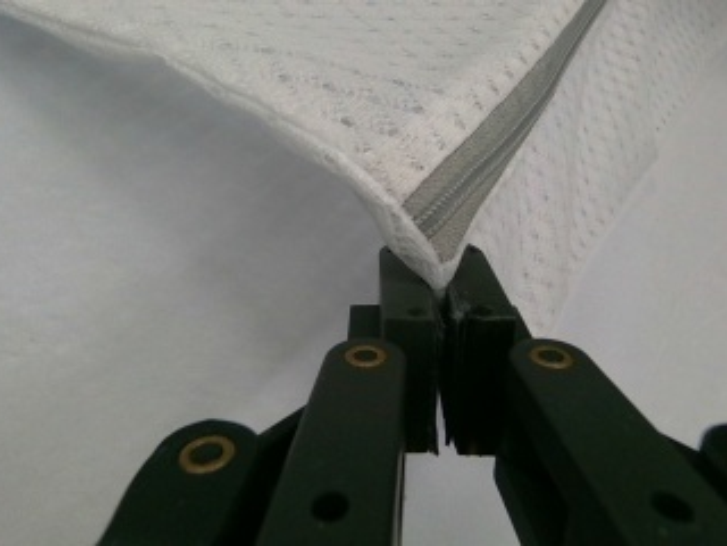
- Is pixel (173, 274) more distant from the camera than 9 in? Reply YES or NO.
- NO.
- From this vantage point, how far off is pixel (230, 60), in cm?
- 11.4 cm.
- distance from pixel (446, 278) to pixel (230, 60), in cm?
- 7.2 cm.
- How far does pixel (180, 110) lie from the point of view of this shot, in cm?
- 12.5 cm.
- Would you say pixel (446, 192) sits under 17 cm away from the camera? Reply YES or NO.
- YES.
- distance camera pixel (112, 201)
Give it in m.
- 0.115 m.
